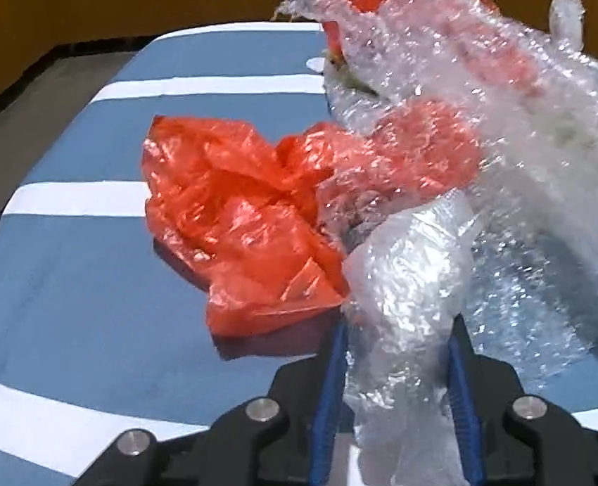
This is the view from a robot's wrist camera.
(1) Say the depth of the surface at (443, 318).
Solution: 10.7 centimetres
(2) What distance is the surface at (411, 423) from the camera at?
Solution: 11.0 centimetres
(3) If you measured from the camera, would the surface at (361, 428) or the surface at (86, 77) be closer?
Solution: the surface at (361, 428)
